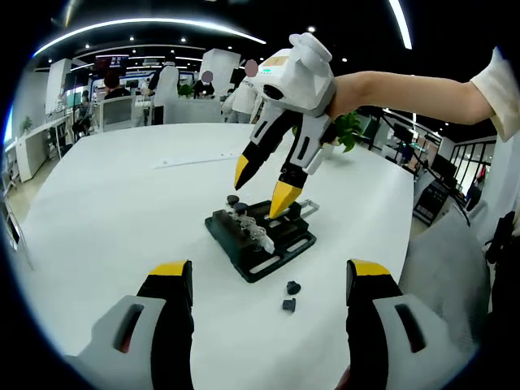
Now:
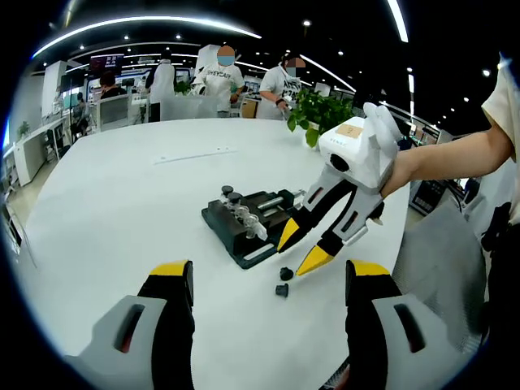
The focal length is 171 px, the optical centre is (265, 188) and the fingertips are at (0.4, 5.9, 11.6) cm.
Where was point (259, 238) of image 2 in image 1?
[266, 251]
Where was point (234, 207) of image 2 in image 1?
[240, 218]
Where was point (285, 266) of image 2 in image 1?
[292, 280]
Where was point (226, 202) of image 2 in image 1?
[231, 212]
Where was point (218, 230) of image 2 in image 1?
[222, 241]
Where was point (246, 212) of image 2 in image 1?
[253, 224]
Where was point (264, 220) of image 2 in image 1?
[271, 232]
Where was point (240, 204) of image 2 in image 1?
[246, 215]
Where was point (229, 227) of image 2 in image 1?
[235, 239]
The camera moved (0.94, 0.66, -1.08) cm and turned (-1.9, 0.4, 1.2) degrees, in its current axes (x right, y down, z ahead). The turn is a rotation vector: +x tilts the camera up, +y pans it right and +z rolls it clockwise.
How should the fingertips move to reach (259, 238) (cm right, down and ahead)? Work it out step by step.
Match in image 1: (266, 251)
Lens distortion: small
Corrected for the turn = (266, 251) rotated by (1.9, -0.4, -1.2) degrees = (266, 245)
Disparity in x = 266 − 259 = 7 px, too small to triangulate
Estimated depth ≈ 24.5 cm
Right of the camera = (x − centre x) × depth / focal length = (259 − 265) × 24.5 / 171 = -0.9 cm
Down from the camera = (y − centre y) × depth / focal length = (238 − 188) × 24.5 / 171 = 7.2 cm
From the fingertips = (right, down, depth) − fingertips = (-0.9, 7.2, 24.5) − (0.4, 5.9, 11.6) = (-1.3, 1.3, 12.9) cm
Between the fingers? no
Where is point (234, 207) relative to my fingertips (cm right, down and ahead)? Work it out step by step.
Match in image 1: (240, 218)
Lens distortion: small
Corrected for the turn = (240, 218) rotated by (1.9, -0.4, -1.2) degrees = (239, 213)
Disparity in y = 213 − 207 = 6 px, too small to triangulate
Estimated depth ≈ 24.9 cm
Right of the camera = (x − centre x) × depth / focal length = (234 − 265) × 24.9 / 171 = -4.5 cm
Down from the camera = (y − centre y) × depth / focal length = (207 − 188) × 24.9 / 171 = 2.8 cm
From the fingertips = (right, down, depth) − fingertips = (-4.5, 2.8, 24.9) − (0.4, 5.9, 11.6) = (-4.9, -3.1, 13.3) cm
Between the fingers? no
